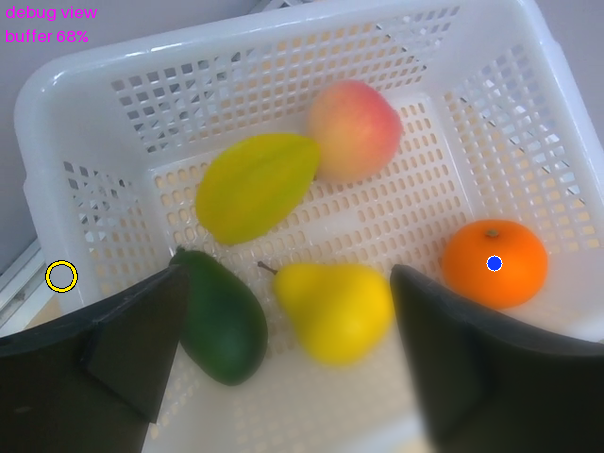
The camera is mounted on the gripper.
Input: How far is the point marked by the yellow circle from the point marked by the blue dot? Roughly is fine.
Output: 27 cm.
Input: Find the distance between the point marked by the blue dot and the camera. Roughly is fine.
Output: 26 cm.
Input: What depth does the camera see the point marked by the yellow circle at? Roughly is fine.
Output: 18 cm.
